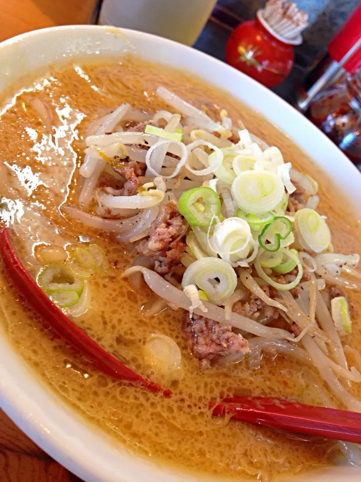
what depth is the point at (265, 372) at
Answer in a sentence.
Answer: The camera is separated from the point at (265, 372) by 18.5 centimetres.
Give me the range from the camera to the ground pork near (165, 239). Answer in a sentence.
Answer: Along the camera's viewing axis, the ground pork near (165, 239) is 17.9 centimetres out.
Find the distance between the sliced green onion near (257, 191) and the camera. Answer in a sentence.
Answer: The sliced green onion near (257, 191) sits 18.8 centimetres from the camera.
